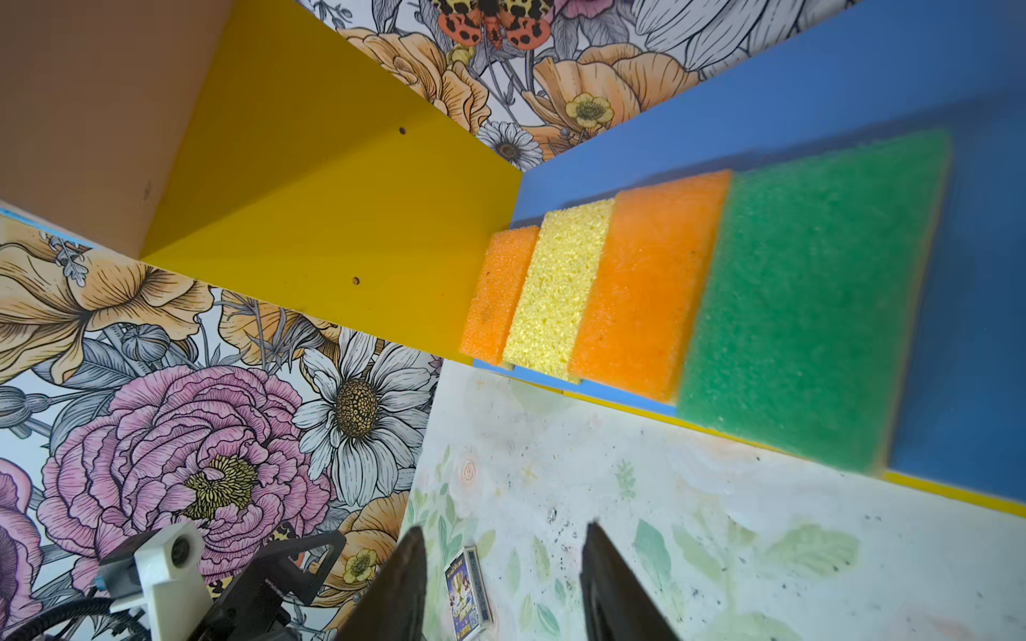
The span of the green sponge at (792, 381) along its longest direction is 116 mm.
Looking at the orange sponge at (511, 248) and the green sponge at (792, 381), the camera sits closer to the green sponge.
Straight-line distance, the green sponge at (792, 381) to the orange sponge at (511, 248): 230 mm.
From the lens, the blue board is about 154 mm away.
